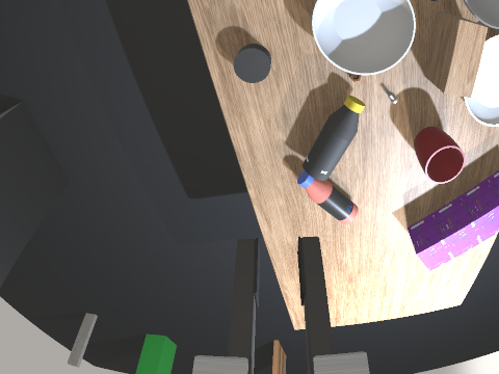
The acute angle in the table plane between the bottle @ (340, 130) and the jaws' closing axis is 66°.
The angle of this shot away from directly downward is 40°.
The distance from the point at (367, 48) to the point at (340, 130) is 0.131m.
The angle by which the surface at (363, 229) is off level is 0°.
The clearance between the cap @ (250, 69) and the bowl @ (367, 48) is 0.069m.
